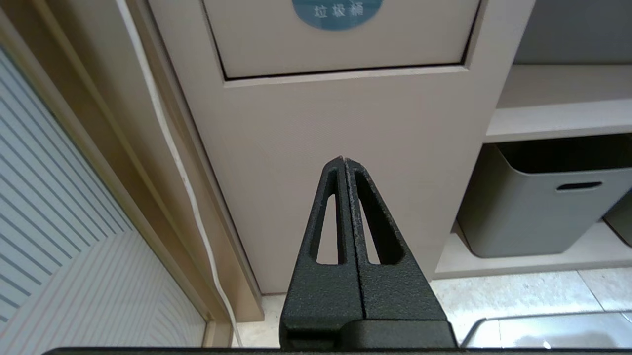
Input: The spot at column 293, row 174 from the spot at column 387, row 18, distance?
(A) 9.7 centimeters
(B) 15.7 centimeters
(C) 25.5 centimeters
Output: C
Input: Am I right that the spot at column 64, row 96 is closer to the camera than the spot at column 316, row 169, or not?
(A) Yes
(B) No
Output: A
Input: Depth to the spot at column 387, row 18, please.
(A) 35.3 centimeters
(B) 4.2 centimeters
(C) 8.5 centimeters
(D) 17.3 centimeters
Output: A
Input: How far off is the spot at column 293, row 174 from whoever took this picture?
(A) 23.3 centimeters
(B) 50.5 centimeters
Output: B
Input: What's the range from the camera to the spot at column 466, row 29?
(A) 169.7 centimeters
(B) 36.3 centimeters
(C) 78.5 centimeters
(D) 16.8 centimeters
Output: B
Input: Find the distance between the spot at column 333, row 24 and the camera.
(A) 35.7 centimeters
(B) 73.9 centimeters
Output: A
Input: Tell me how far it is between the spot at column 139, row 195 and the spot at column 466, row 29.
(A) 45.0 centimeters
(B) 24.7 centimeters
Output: A
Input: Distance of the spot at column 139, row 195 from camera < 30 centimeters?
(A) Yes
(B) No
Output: B
